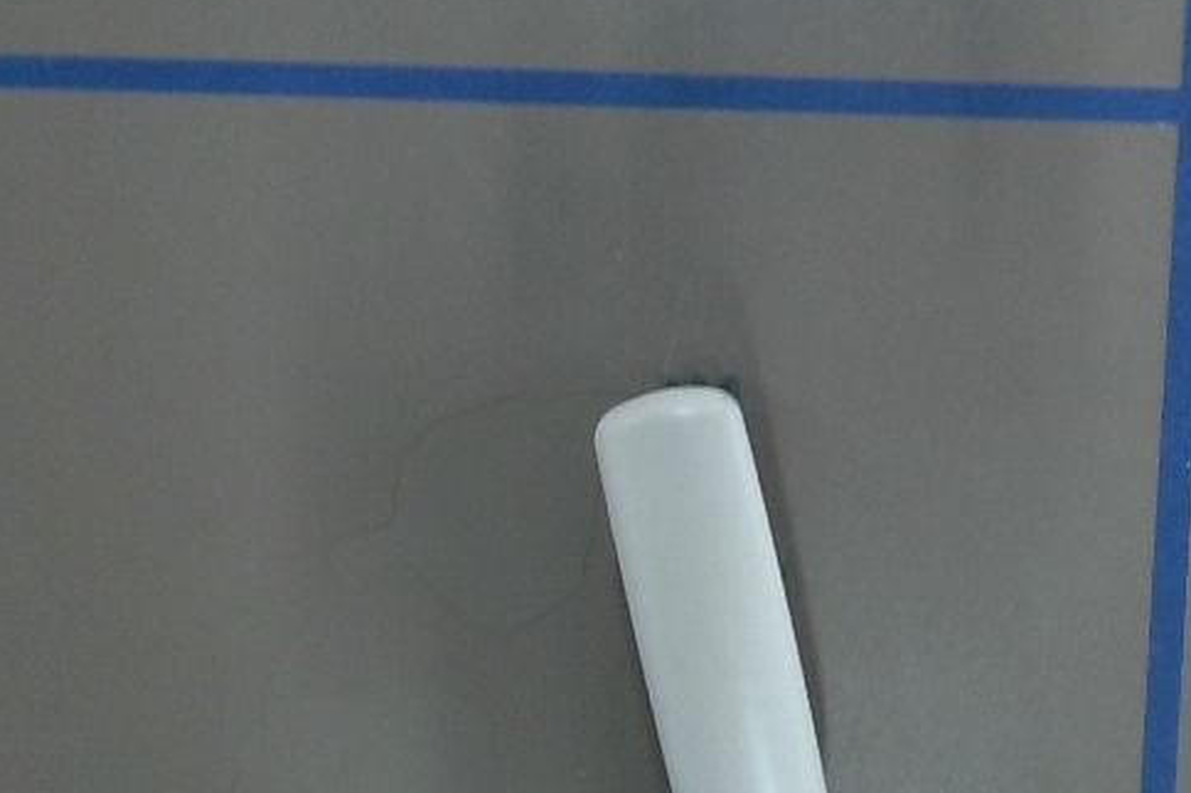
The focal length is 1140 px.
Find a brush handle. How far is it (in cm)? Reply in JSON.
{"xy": [690, 528], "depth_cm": 28.3}
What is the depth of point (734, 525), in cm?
28.4
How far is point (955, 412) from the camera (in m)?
0.33
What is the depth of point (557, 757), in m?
0.34
